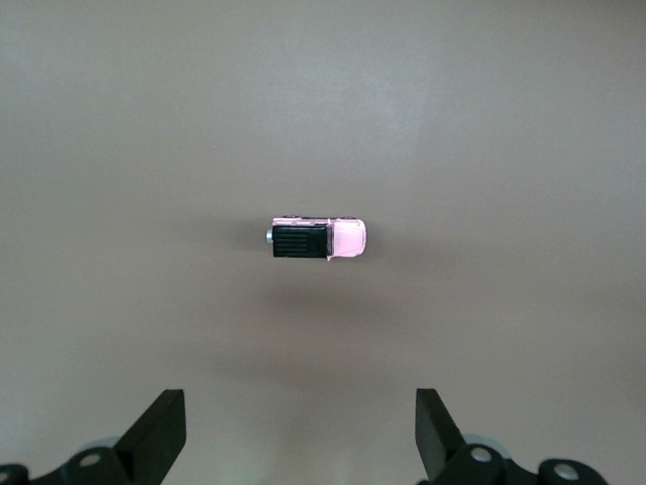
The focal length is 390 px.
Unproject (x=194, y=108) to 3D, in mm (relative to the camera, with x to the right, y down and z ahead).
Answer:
(-176, -184, 518)

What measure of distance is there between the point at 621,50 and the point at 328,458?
2.297 ft

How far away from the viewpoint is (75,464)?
0.348 ft

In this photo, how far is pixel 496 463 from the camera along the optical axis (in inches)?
4.04

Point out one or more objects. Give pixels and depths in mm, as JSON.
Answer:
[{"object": "jeep", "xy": [320, 238], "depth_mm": 509}]

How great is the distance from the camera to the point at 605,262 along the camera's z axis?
21.07 inches

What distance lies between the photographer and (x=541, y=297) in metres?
0.551

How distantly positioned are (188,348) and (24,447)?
0.353m

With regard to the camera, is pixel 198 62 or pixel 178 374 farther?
pixel 178 374

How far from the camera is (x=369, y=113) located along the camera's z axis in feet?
1.668

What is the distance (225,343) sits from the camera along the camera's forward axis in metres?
0.593

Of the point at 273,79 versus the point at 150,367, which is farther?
the point at 150,367

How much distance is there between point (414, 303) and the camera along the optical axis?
56.4 centimetres

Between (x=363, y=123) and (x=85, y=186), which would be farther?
(x=85, y=186)

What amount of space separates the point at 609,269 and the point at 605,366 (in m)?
0.149

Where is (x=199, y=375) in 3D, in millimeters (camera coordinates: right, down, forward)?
(-198, 200, 607)

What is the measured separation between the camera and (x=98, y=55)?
510 millimetres

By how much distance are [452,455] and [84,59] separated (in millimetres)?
617
